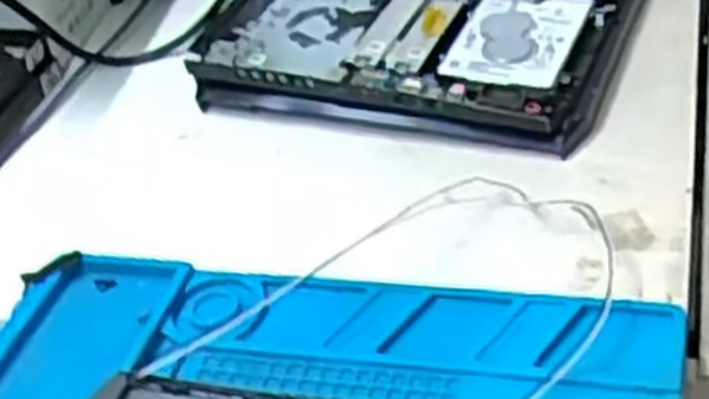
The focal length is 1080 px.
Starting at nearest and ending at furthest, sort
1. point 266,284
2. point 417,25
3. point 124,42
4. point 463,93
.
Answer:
point 266,284, point 463,93, point 417,25, point 124,42

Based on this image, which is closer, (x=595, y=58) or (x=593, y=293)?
(x=593, y=293)

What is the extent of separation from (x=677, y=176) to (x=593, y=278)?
8.5cm

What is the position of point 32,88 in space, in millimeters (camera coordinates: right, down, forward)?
(-212, -74, 741)

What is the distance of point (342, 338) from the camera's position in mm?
507

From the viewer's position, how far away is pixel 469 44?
655mm

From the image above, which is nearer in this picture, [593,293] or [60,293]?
[593,293]

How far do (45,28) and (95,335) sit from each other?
0.288 m

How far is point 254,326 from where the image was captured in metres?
0.512

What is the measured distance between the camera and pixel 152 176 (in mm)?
679

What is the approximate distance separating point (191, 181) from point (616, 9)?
285 millimetres

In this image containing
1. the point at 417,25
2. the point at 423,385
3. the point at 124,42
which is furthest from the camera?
the point at 124,42

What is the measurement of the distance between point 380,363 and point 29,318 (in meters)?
0.185

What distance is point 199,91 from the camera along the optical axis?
697 mm

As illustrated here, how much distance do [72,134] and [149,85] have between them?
0.060 metres

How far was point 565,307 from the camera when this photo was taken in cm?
49.6

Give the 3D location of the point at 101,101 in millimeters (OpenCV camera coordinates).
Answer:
(-163, -64, 720)

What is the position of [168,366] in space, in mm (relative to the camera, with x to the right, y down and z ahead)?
(-82, 74, 495)

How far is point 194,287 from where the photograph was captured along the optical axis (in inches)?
21.80

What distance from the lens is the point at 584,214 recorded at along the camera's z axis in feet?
1.765

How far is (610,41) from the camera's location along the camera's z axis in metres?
0.647

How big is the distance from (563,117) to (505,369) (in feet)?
0.575

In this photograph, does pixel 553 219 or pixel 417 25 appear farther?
pixel 417 25
